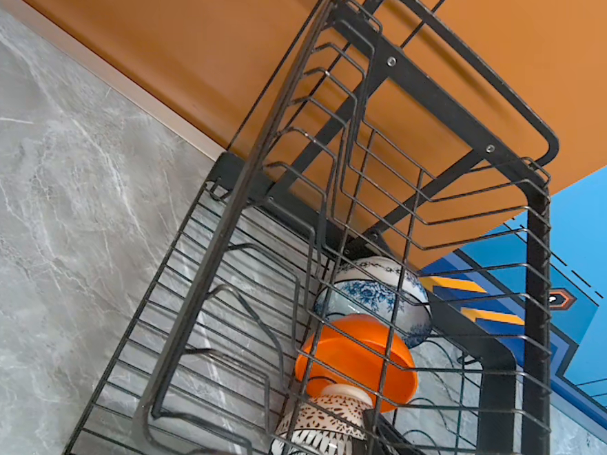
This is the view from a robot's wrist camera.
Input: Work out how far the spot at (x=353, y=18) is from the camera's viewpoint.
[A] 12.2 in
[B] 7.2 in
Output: A
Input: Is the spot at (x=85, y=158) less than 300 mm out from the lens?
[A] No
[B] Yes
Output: A
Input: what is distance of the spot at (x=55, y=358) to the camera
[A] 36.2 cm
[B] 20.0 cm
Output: A
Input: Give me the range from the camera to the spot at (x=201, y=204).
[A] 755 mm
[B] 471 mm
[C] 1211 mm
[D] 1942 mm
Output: B
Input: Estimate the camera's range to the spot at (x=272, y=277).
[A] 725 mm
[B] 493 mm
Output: B
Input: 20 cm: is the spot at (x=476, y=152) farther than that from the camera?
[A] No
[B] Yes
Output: B
